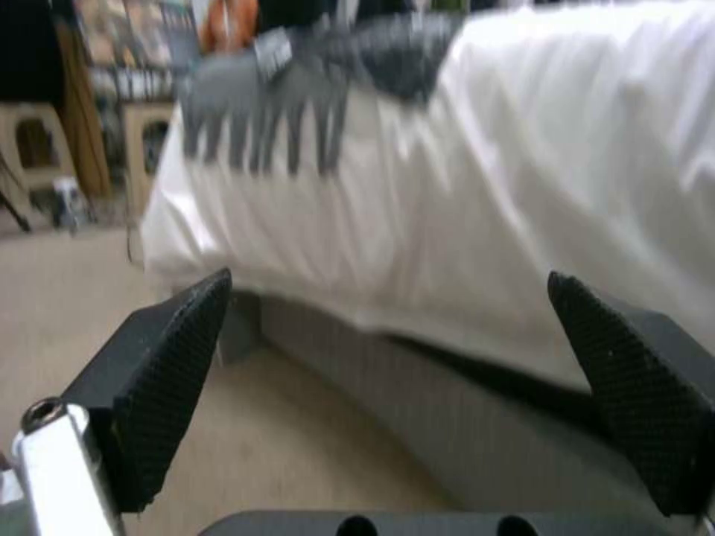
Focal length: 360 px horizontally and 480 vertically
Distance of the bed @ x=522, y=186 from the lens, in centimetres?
The camera is 28.9 centimetres from the bed @ x=522, y=186.
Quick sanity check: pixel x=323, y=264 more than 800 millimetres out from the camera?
no
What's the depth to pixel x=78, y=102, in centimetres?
That's 180.1 centimetres.
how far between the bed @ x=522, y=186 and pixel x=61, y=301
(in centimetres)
About 132.8 centimetres apart.
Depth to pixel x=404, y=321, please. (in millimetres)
It's roughly 436 millimetres from the lens.
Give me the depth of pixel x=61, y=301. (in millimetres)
I'd estimate 1107 millimetres.
